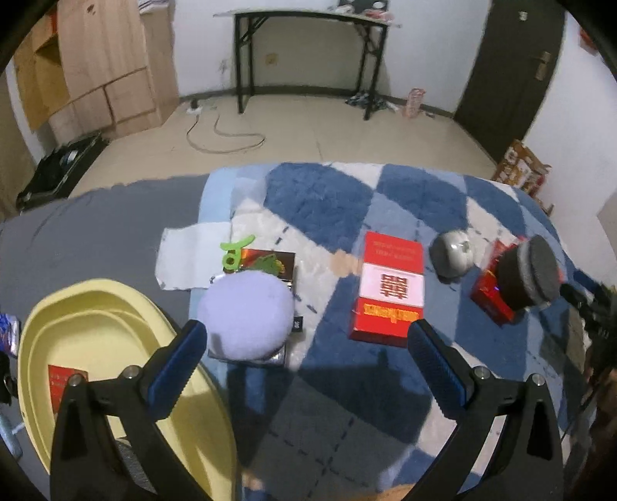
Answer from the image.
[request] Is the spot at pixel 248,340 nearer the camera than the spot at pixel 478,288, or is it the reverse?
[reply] The spot at pixel 248,340.
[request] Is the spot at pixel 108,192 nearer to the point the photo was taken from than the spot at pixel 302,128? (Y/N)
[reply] Y.
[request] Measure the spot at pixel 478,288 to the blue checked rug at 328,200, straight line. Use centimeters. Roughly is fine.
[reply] 17 cm.
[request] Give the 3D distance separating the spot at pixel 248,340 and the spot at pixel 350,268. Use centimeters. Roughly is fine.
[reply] 11 cm.
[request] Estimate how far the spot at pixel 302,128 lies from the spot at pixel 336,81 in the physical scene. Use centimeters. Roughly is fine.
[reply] 68 cm.
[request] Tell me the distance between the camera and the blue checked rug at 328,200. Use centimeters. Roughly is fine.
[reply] 23 cm.
